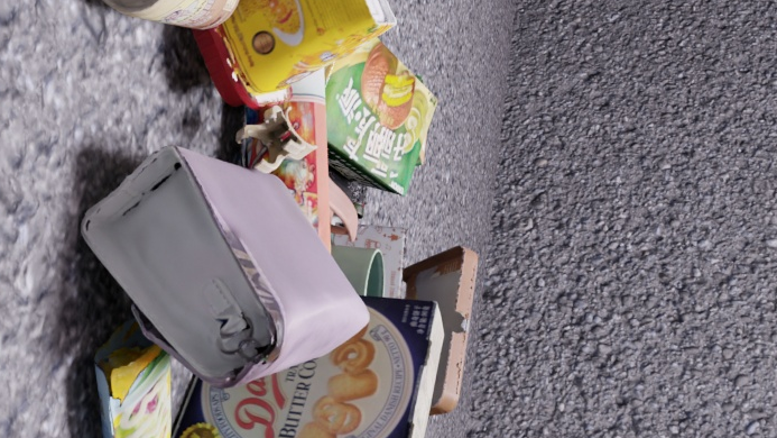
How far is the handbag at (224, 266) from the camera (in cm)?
68.7
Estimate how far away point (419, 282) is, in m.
1.014
